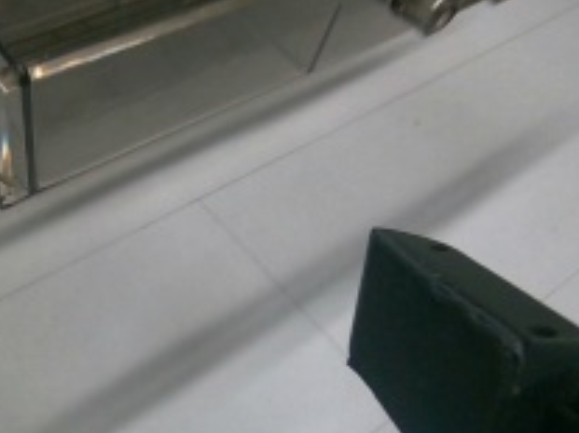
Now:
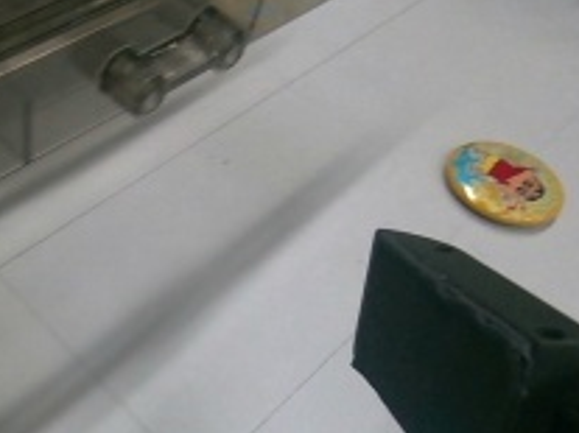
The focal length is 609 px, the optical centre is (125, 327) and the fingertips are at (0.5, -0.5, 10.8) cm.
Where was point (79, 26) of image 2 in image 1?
out of view
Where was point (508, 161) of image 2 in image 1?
out of view
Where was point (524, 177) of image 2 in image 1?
out of view
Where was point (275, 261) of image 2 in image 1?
[467, 220]
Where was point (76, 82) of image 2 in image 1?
out of view
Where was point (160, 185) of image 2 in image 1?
[356, 138]
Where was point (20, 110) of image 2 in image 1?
[333, 10]
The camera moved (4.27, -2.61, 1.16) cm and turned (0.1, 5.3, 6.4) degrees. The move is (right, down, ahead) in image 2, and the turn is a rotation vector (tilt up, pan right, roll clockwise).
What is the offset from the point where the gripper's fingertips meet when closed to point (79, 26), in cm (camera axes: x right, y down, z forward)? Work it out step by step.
In image 1: out of view, so can't triangulate
Depth by eye ≈ 11.4 cm
Right of the camera = (x − centre x) × depth / focal length = (79 − 125) × 11.4 / 609 = -0.9 cm
Down from the camera = (y − centre y) × depth / focal length = (26 − 327) × 11.4 / 609 = -5.6 cm
From the fingertips = (right, down, depth) − fingertips = (-0.9, -5.6, 11.4) − (0.5, -0.5, 10.8) = (-1.4, -5.1, 0.6) cm
Between the fingers? no
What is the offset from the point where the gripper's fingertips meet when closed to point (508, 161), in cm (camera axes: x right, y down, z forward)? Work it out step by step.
In image 1: out of view, so can't triangulate
Depth by eye ≈ 23.5 cm
Right of the camera ≈ 14.9 cm
Down from the camera ≈ -6.5 cm
From the fingertips = (right, down, depth) − fingertips = (14.9, -6.5, 23.5) − (0.5, -0.5, 10.8) = (14.4, -6.0, 12.7) cm
Between the fingers? no
